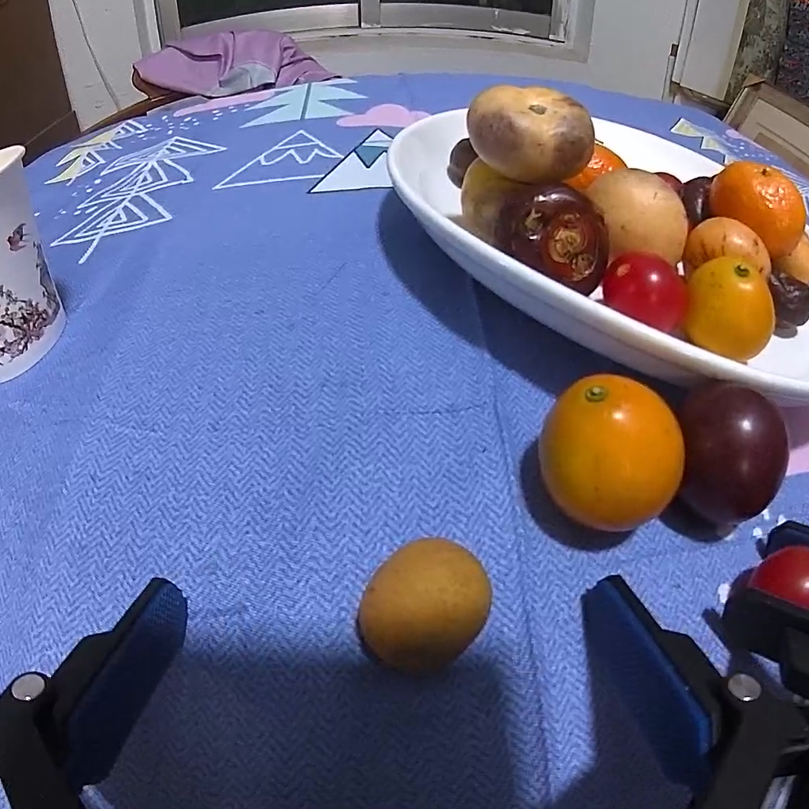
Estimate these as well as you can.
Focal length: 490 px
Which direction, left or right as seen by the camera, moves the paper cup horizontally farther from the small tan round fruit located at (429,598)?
left
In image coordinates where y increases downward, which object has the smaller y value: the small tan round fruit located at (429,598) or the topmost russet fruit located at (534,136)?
the topmost russet fruit
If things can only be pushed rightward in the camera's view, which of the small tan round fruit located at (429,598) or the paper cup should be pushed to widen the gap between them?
the small tan round fruit
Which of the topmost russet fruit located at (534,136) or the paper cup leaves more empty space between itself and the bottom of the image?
the topmost russet fruit
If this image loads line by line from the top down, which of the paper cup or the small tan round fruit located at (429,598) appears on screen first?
the paper cup
